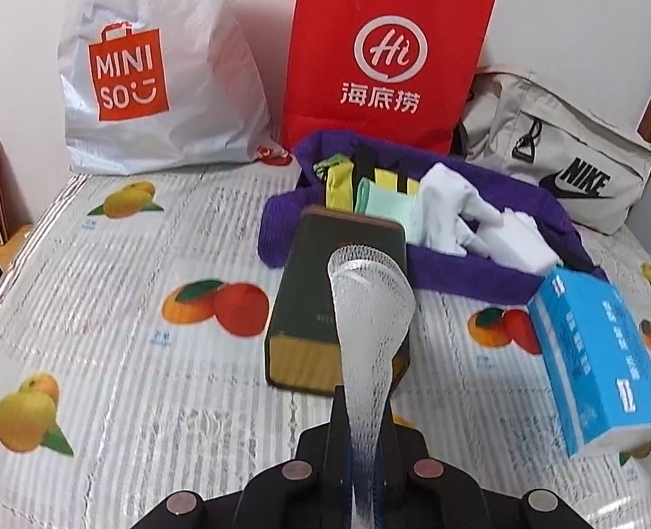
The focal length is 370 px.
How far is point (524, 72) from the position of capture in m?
0.386

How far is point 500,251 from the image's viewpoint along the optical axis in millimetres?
343

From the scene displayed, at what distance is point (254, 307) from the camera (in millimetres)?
278

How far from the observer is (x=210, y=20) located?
0.276 metres

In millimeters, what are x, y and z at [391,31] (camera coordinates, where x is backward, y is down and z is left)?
(-361, -272, -68)

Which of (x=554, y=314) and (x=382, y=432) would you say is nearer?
(x=382, y=432)

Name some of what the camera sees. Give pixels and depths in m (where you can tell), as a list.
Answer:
- white foam net sleeve (372, 319)
- beige Nike bag (555, 156): 0.421 m
- red paper bag (388, 42): 0.371 m
- table (93, 306): 0.256 m
- dark green box (321, 299): 0.209 m
- white Miniso plastic bag (154, 54): 0.279 m

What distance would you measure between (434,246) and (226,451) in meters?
0.246

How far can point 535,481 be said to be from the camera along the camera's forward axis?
19.2cm

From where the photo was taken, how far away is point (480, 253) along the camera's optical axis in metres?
0.348

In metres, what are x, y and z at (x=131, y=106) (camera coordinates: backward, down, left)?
(-0.314, -0.164, 0.198)

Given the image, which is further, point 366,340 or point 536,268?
point 536,268

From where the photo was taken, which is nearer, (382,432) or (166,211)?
(382,432)

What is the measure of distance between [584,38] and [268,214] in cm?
63.2

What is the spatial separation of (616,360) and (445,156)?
0.331 metres

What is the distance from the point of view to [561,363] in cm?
24.7

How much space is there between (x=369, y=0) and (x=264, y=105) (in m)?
0.180

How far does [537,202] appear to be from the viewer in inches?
17.40
